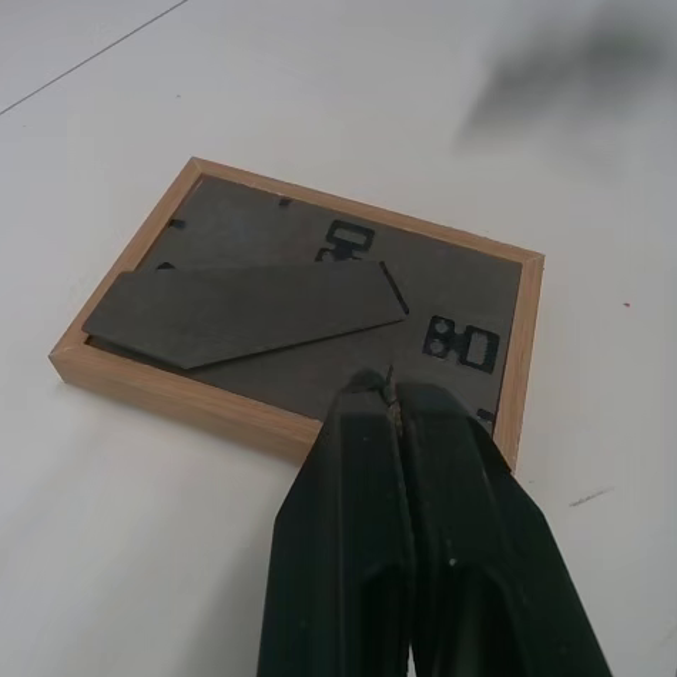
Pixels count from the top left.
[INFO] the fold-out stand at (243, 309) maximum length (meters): 0.099
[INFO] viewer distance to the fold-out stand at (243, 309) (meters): 0.175
